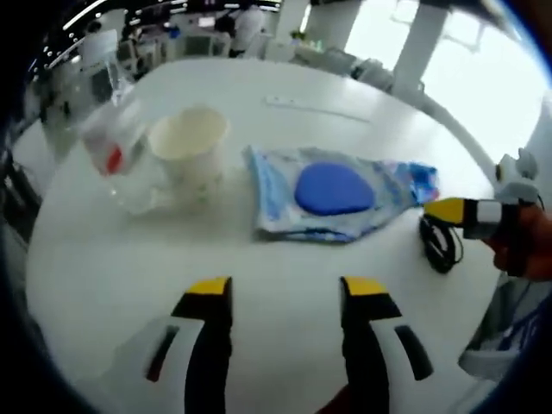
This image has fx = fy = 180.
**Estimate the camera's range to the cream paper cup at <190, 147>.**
About 5.1 in.

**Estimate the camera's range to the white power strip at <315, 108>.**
About 15.0 in.

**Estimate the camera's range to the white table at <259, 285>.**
About 5.6 in.

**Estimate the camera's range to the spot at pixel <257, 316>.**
About 4.9 in.

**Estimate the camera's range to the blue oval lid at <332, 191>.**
About 8.0 in.

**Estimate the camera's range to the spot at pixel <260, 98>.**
About 14.1 in.

